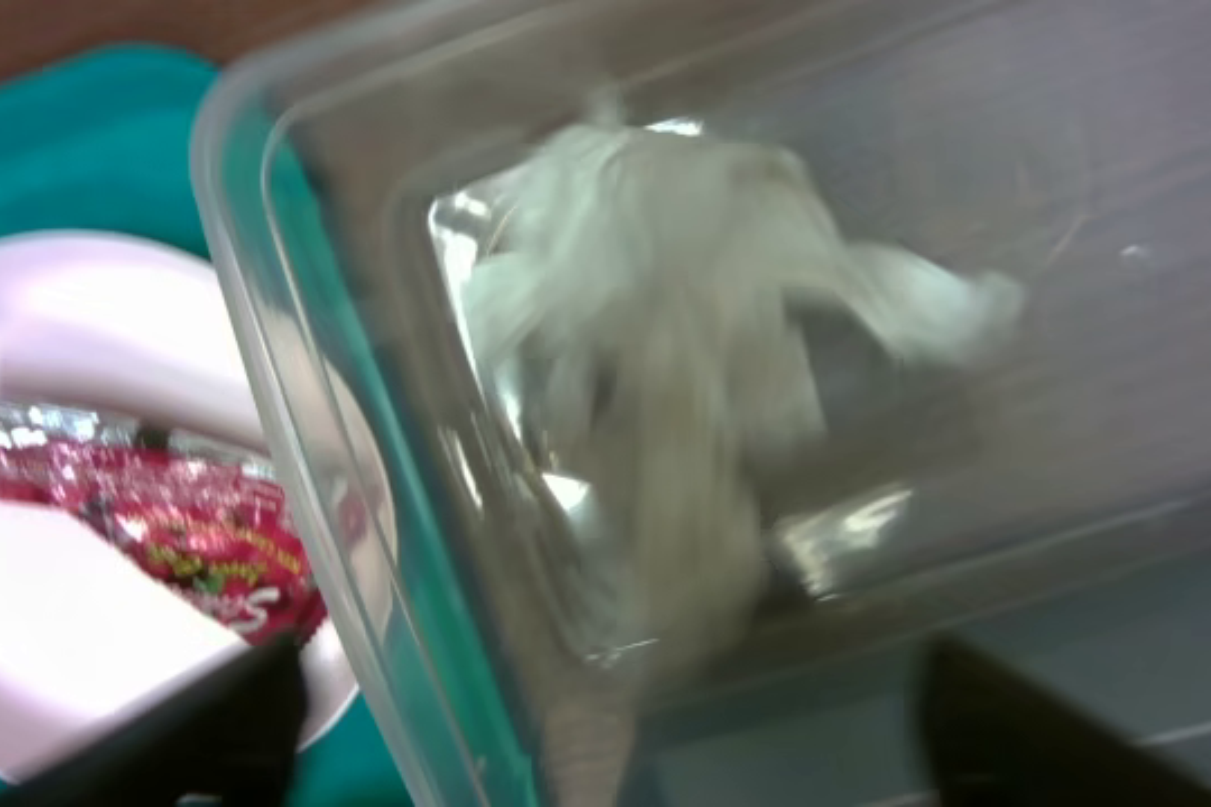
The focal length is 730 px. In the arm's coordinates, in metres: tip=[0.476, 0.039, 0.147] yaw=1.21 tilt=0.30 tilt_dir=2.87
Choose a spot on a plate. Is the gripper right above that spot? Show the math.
Plate: pixel (66, 317)
Spot straight below the gripper: (623, 450)
Error right in the image ≈ -0.175 m
Error up in the image ≈ 0.041 m
Image right, in the arm's axes = (cos(yaw), sin(yaw)) = (cos(1.21), sin(1.21)) = (0.353, 0.936)
Image up, in the arm's axes = (-sin(yaw), cos(yaw)) = (-0.936, 0.353)
Move = error right * image right + error up * image up = -0.175 * (0.353, 0.936) + 0.041 * (-0.936, 0.353) = (-0.100, -0.149) m
Target = tip + move = (0.476, 0.039) + (-0.100, -0.149) = (0.376, -0.110) m
Length of the move = sqrt((-0.100)^2 + (-0.149)^2) = 0.179 m
Lined up (within 0.02 m)? 0.179 >= 0.02, so no
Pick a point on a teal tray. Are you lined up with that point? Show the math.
Teal tray: pixel (57, 153)
Spot straight below the gripper: (623, 450)
Error right in the image ≈ -0.183 m
Error up in the image ≈ 0.093 m
Image right, in the arm's axes = (cos(yaw), sin(yaw)) = (cos(1.21), sin(1.21)) = (0.353, 0.936)
Image up, in the arm's axes = (-sin(yaw), cos(yaw)) = (-0.936, 0.353)
Move = error right * image right + error up * image up = -0.183 * (0.353, 0.936) + 0.093 * (-0.936, 0.353) = (-0.152, -0.138) m
Target = tip + move = (0.476, 0.039) + (-0.152, -0.138) = (0.324, -0.099) m
Length of the move = sqrt((-0.152)^2 + (-0.138)^2) = 0.205 m
Lined up (within 0.02 m)? 0.205 >= 0.02, so no
